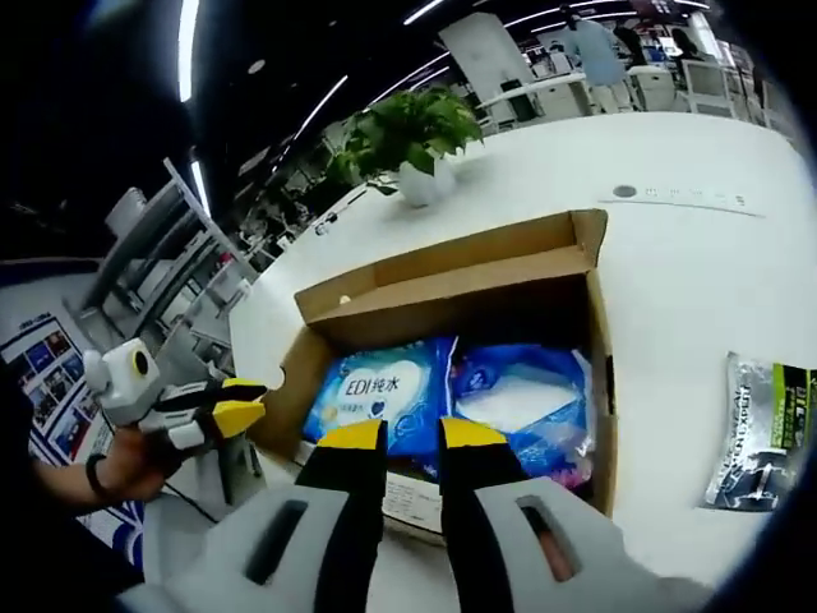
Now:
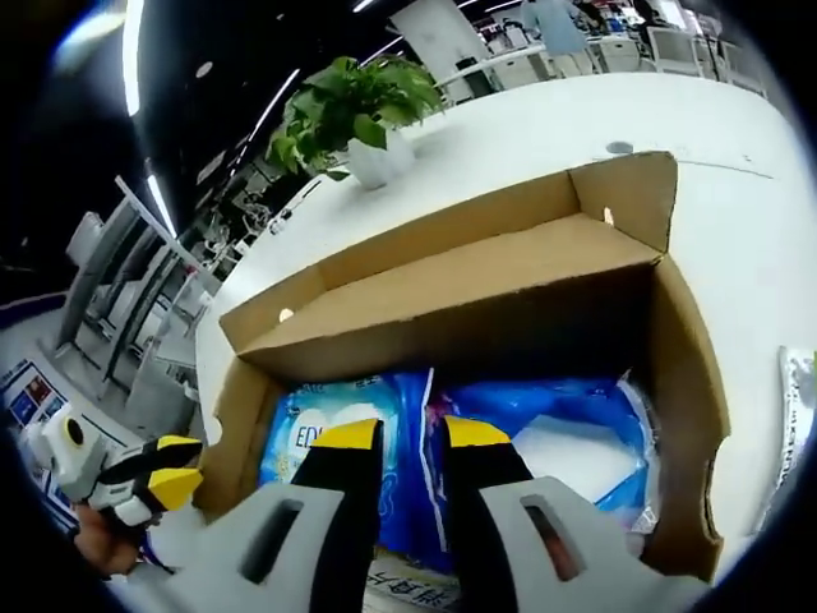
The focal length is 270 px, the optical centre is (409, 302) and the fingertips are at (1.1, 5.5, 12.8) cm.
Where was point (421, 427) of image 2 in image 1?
[446, 372]
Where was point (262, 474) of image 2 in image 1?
[308, 419]
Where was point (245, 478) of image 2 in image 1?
[294, 421]
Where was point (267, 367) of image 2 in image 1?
[329, 334]
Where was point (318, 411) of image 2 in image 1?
[367, 369]
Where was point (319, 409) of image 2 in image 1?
[368, 367]
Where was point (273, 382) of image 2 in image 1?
[330, 348]
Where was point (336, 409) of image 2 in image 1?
[383, 365]
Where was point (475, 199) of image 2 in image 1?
[499, 229]
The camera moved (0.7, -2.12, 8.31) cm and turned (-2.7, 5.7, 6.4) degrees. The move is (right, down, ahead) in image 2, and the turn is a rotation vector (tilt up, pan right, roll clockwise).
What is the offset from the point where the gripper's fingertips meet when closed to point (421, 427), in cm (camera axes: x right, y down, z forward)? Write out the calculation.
Same point in image 1: (446, 372)
Lens distortion: too large to triangulate
Depth ~ 11.8 cm
Right of the camera ~ 0.5 cm
Down from the camera ~ 5.9 cm
From the fingertips = (right, down, depth) - fingertips = (0.5, 5.9, 11.8) - (1.1, 5.5, 12.8) = (-0.6, 0.4, -1.0) cm
Between the fingers? yes
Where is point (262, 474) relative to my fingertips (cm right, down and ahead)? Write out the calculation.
Same point in image 1: (308, 419)
Lens distortion: too large to triangulate
Depth ~ 17.5 cm
Right of the camera ~ -13.0 cm
Down from the camera ~ 15.1 cm
From the fingertips = (right, down, depth) - fingertips = (-13.0, 15.1, 17.5) - (1.1, 5.5, 12.8) = (-14.1, 9.6, 4.7) cm
Between the fingers? no
